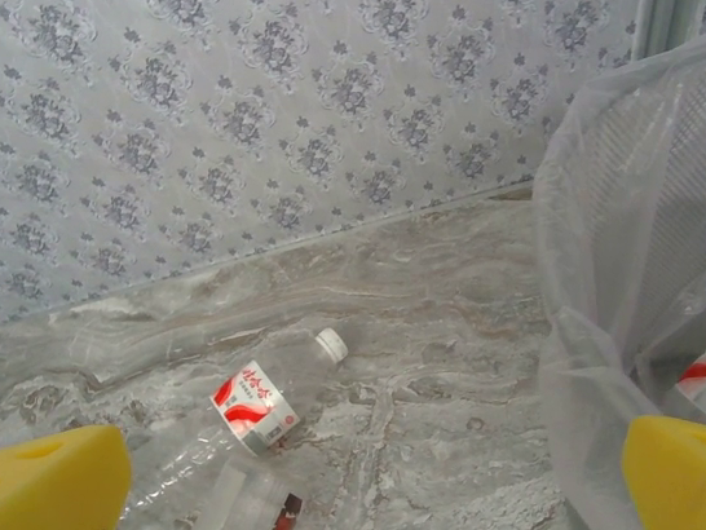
Tell me which of the spot at pixel (705, 283) and the spot at pixel (432, 186) sits nearer to the lens. Answer in a sentence.
In this photo, of the spot at pixel (705, 283) and the spot at pixel (432, 186), the one closer to the camera is the spot at pixel (705, 283).

Tell me which of the spot at pixel (186, 499) and the spot at pixel (440, 179) sits nearer to the lens. Answer in a sentence.
In this photo, of the spot at pixel (186, 499) and the spot at pixel (440, 179), the one closer to the camera is the spot at pixel (186, 499).

Tell me which of the spot at pixel (605, 294) and the spot at pixel (14, 135) sits nearer to the lens. Answer in a sentence.
In this photo, of the spot at pixel (605, 294) and the spot at pixel (14, 135), the one closer to the camera is the spot at pixel (605, 294).

What's the camera's distance to the spot at pixel (173, 217)? Measure in cm. Round it. Answer in a sentence.
The image puts the spot at pixel (173, 217) at a depth of 60 cm.

